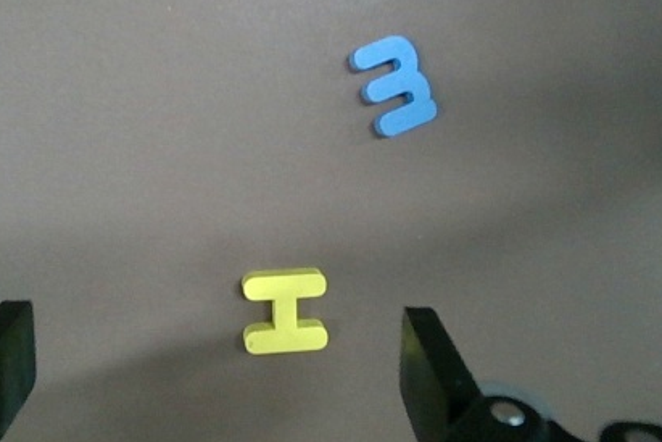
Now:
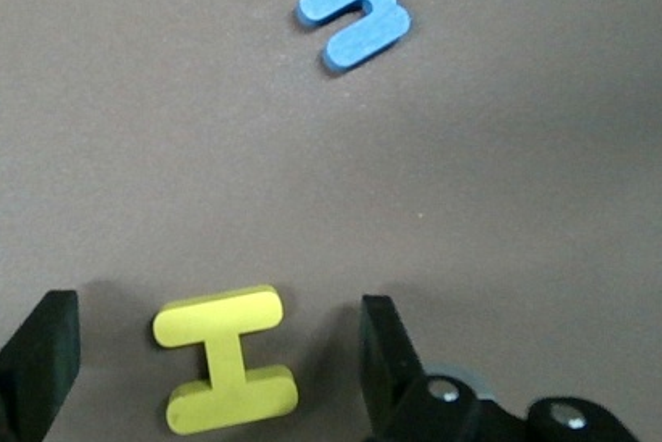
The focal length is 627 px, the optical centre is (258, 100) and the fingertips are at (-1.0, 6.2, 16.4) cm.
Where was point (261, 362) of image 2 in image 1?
[307, 315]
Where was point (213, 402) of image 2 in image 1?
[275, 337]
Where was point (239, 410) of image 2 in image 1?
[291, 344]
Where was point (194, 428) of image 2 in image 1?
[262, 351]
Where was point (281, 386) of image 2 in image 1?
[317, 332]
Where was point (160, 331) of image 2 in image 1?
[246, 290]
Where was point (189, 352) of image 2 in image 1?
[262, 303]
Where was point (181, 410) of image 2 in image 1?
[254, 339]
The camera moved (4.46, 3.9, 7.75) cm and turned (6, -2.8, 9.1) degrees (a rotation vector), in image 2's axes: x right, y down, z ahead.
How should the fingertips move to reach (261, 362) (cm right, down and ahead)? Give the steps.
Match in image 1: (307, 315)
Lens distortion: small
Corrected for the turn = (307, 315) rotated by (-6, 2.8, -9.1) degrees = (381, 379)
Disparity in x = 381 - 261 = 120 px
Pixels from centre = 381 - 258 = 123 px
Depth = (focal length × move right - pixels from centre × move ahead) / disparity = (627 × 4.46 - 123 × 7.75) / 120 = (2796.42 - 953.25) / 120 = 1843.17 / 120 = 15.4 cm
Right of the camera = (x - centre x) × depth / focal length = (261 - 258) × 15.4 / 627 = 0.1 cm
Down from the camera = (y - centre y) × depth / focal length = (362 - 100) × 15.4 / 627 = 6.4 cm
Offset = (right, down, depth) - fingertips = (0.1, 6.4, 15.4) - (-1.0, 6.2, 16.4) = (1.1, 0.2, -1.0) cm
Would the fingertips close on that exact spot? yes
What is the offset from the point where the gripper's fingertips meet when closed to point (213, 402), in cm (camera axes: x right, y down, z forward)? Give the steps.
Match in image 1: (275, 337)
Lens distortion: small
Corrected for the turn = (275, 337) rotated by (-6, 2.8, -9.1) degrees = (352, 408)
Disparity in x = 352 - 213 = 139 px
Pixels from centre = 352 - 258 = 94 px
Depth = (focal length × move right - pixels from centre × move ahead) / disparity = (627 × 4.46 - 94 × 7.75) / 139 = (2796.42 - 728.5) / 139 = 2067.92 / 139 = 14.9 cm
Right of the camera = (x - centre x) × depth / focal length = (213 - 258) × 14.9 / 627 = -1.1 cm
Down from the camera = (y - centre y) × depth / focal length = (402 - 100) × 14.9 / 627 = 7.2 cm
Offset = (right, down, depth) - fingertips = (-1.1, 7.2, 14.9) - (-1.0, 6.2, 16.4) = (-0.1, 1.0, -1.5) cm
Would the fingertips close on that exact spot? yes
